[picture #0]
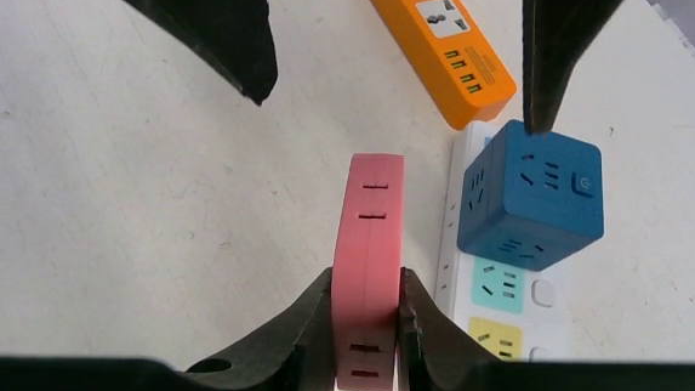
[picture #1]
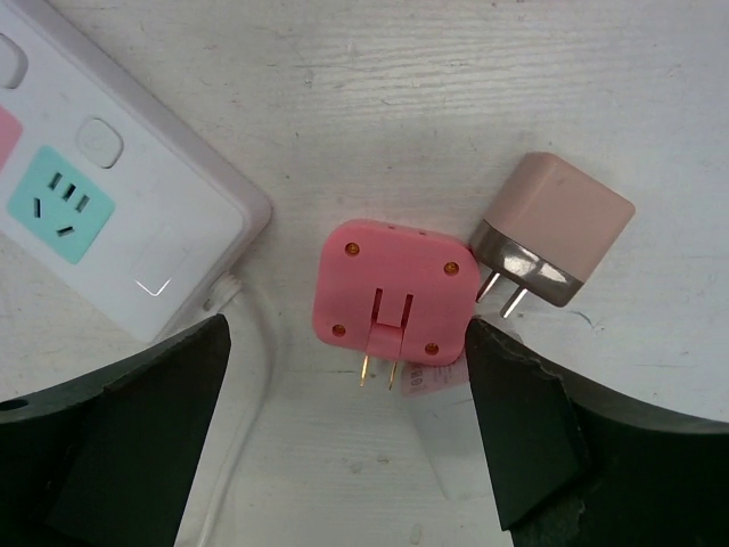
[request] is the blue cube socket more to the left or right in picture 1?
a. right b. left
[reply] b
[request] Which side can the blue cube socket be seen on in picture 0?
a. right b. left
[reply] a
